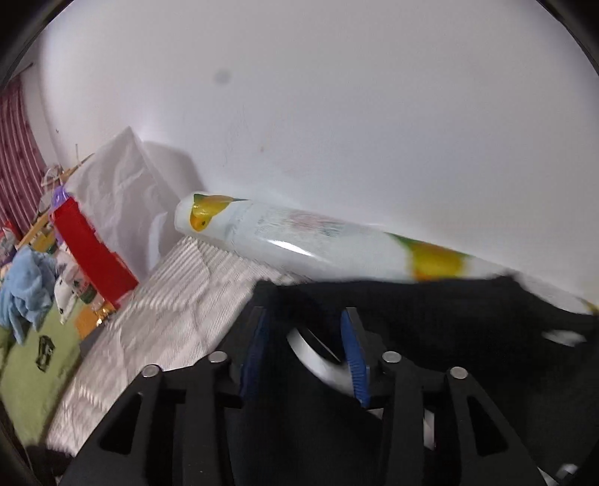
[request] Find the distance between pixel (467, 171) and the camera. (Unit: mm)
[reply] Close to 130 mm.
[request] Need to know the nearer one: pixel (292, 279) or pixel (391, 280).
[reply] Pixel (391, 280), I think.
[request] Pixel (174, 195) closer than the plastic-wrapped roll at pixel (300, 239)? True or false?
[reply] False.
